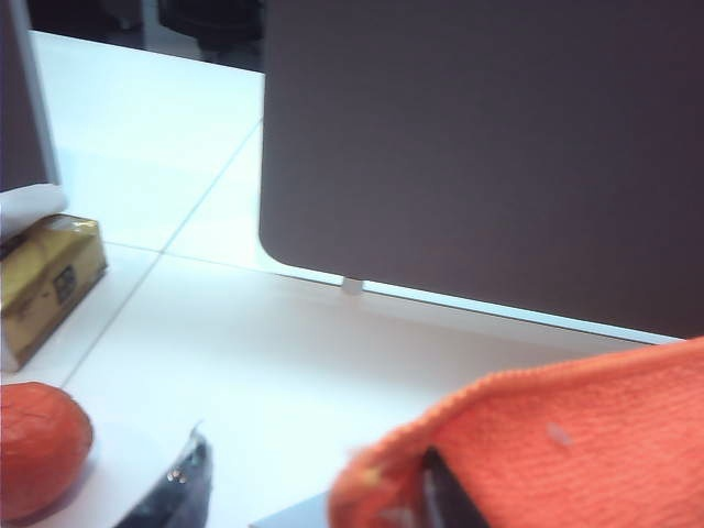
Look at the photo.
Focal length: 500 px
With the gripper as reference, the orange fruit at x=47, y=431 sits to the left.
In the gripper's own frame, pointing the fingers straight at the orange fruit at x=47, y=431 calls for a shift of 0.16 m to the left and 0.13 m down.
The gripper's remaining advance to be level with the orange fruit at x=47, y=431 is 0.13 m.
